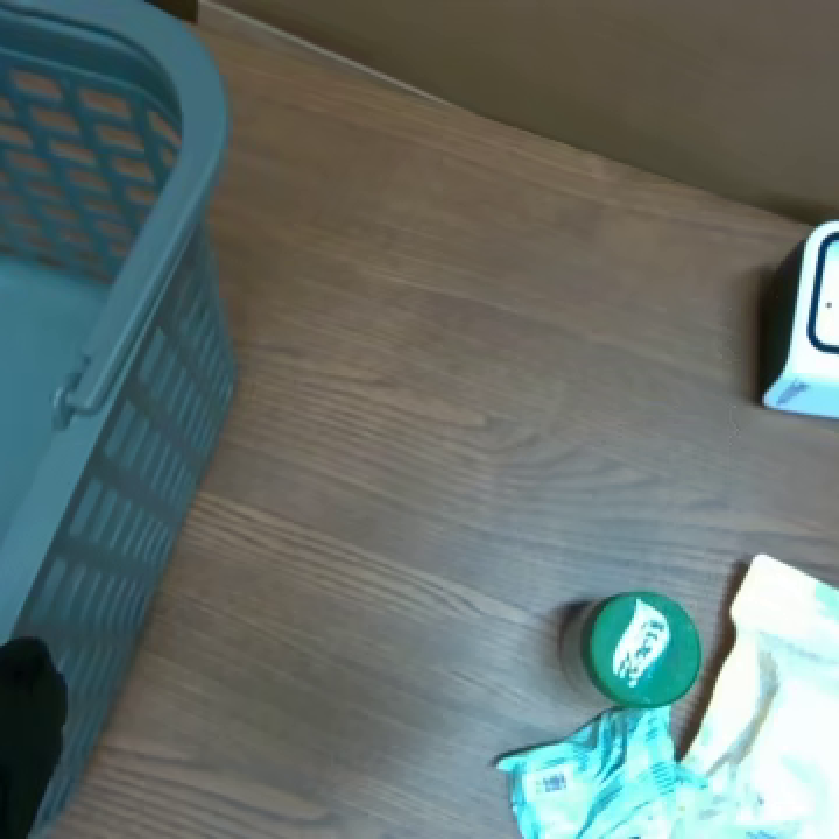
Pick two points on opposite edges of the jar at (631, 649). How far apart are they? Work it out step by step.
True size: about 6.3 cm
Edges: (631, 593), (631, 707)
Size in pixels = 707 - 593 = 114 px
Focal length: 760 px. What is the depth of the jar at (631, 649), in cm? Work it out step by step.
Depth = focal length * true size / size in pixels = 760 * 6.3 / 114 = 42.0 cm
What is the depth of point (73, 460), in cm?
26.4
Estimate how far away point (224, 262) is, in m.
0.589
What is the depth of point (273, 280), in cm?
58.7
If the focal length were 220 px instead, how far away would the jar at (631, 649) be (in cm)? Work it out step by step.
Depth = focal length * true size / size in pixels = 220 * 6.3 / 114 = 12.2 cm
